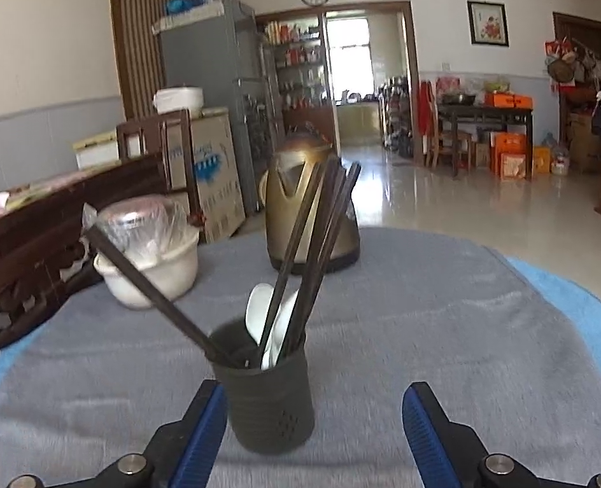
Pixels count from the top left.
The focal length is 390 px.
<question>What distance separates the dark round holder @ 267,396 from the point at 540,28?</question>
<answer>~4.743 metres</answer>
<question>Which object, the point at 209,264 or the dark round holder @ 267,396, has more distance to the camera?</question>
<answer>The point at 209,264</answer>
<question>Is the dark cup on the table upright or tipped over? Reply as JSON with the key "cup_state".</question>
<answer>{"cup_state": "upright"}</answer>
<question>How much farther from the camera is the point at 540,28 than the point at 116,422?</question>
<answer>~2.917 metres</answer>
<question>Is it the point at 243,482 or the point at 475,188 that's farther from the camera?</question>
<answer>The point at 475,188</answer>
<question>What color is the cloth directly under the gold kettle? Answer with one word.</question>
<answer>Gray</answer>
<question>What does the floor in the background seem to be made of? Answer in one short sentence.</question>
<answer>It seems to be made of shiny, pale tiles.</answer>
